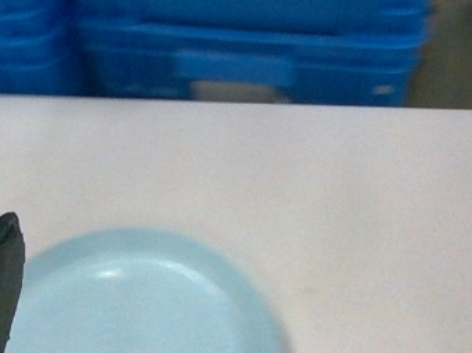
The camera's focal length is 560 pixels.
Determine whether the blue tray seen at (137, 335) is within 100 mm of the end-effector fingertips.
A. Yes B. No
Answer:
B
